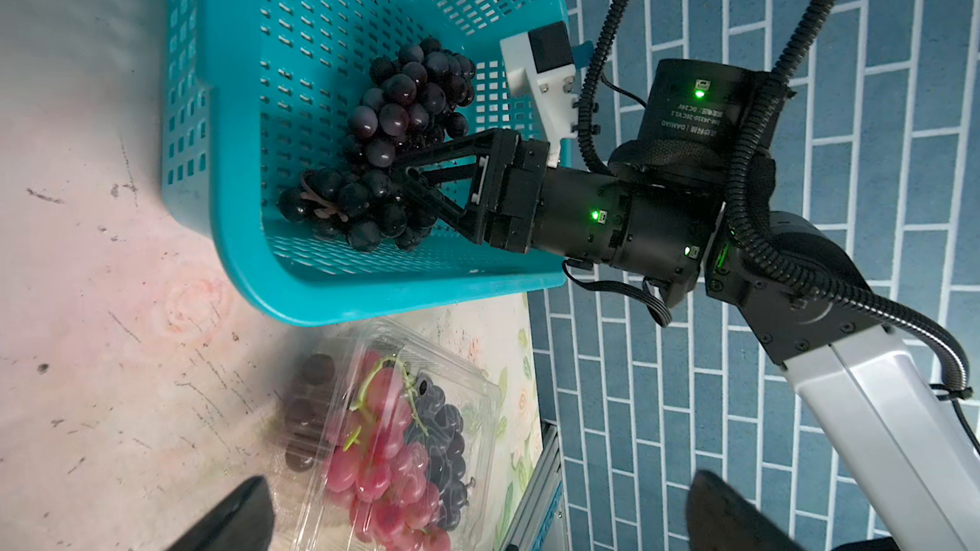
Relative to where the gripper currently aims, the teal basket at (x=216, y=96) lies 70mm to the left and 69mm up.
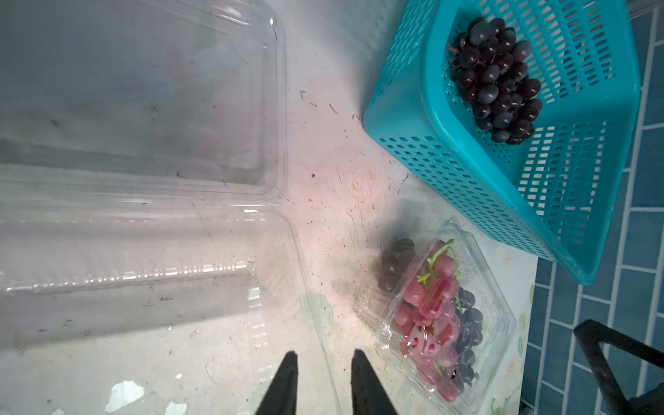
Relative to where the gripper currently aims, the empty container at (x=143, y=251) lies 120mm to the left and 2mm up.
